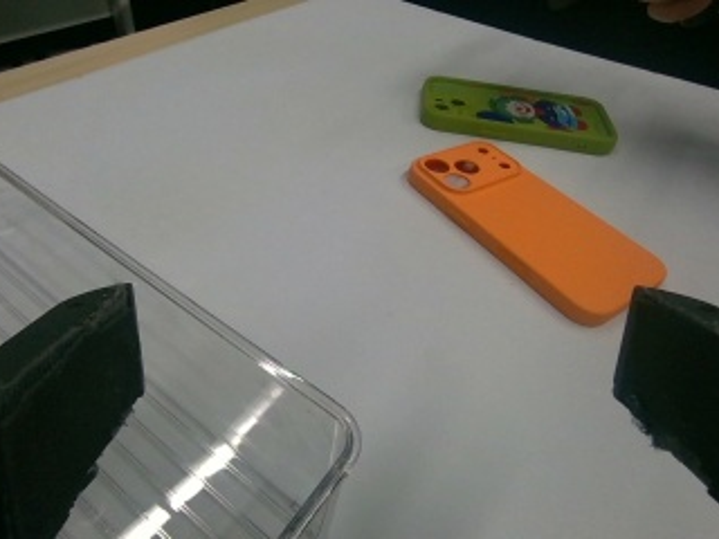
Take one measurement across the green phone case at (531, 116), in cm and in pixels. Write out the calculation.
Real size ≈ 15.2 cm
Edges: (423, 100), (614, 129)
Apparent size = √((614 − 423)² + (129 − 100)²) = 193 px
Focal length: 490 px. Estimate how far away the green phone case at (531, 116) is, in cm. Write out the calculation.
Distance = focal length × real size / apparent size = 490 × 15.2 / 193 = 38.6 cm
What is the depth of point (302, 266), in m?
0.262
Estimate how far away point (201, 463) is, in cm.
18.2
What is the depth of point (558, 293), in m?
0.250
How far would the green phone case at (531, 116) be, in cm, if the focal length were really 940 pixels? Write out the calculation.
Distance = focal length × real size / apparent size = 940 × 15.2 / 193 = 74.0 cm
